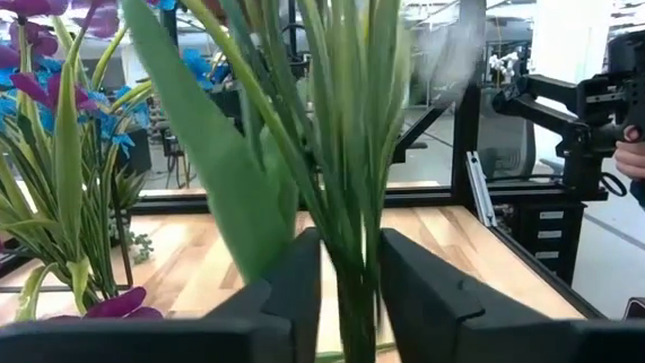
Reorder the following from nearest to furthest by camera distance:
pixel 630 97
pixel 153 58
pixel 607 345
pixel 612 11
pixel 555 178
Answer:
pixel 607 345 < pixel 153 58 < pixel 630 97 < pixel 555 178 < pixel 612 11

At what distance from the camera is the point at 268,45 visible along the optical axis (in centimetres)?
10.3

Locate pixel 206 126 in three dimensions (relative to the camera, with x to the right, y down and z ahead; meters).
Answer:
(-0.033, -0.016, 0.104)

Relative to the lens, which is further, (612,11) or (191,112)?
(612,11)

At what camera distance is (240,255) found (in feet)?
0.366

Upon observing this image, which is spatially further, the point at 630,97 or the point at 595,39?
the point at 595,39

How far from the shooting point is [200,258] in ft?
1.800

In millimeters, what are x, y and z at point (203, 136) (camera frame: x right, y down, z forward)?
(-34, -13, 104)

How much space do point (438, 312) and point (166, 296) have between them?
463 mm

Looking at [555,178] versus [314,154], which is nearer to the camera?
[314,154]

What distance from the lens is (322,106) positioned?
104mm

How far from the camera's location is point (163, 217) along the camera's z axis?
715 mm

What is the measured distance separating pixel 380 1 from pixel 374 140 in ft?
0.124

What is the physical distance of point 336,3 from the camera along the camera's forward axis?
9.8cm

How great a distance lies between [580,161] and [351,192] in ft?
2.347

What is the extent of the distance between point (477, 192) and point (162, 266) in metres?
0.532

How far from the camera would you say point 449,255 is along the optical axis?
20.44 inches

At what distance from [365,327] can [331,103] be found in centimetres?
6.7

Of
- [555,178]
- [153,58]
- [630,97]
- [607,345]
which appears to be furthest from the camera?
[555,178]

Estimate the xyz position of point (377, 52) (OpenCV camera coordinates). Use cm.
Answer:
(1.5, -3.6, 10.2)

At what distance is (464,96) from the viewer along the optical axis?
64.9 centimetres

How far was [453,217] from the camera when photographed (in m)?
0.653
